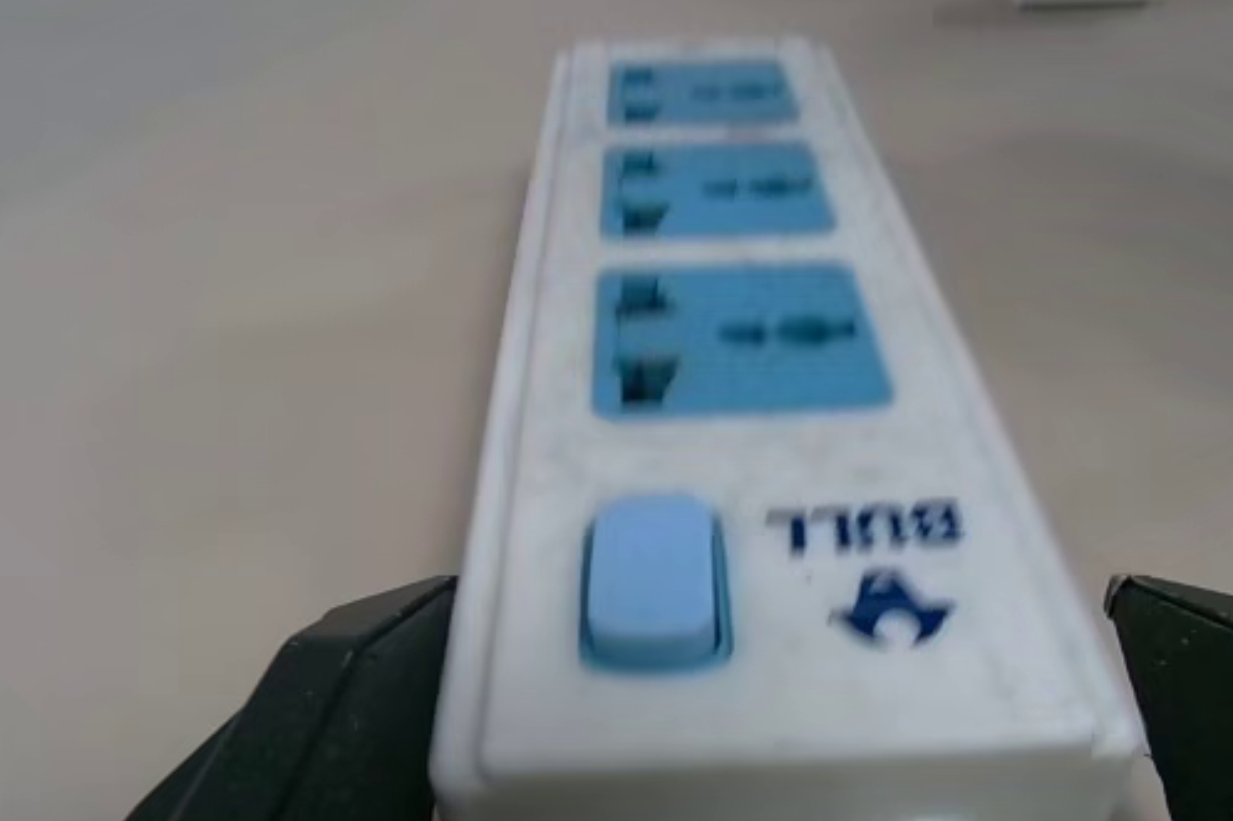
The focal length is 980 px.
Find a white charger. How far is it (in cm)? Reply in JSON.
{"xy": [780, 683], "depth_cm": 8.3}
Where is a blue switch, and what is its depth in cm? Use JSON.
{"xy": [653, 616], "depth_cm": 8.4}
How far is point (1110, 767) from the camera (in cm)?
8.0
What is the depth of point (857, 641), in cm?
8.6
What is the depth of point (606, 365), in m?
0.12
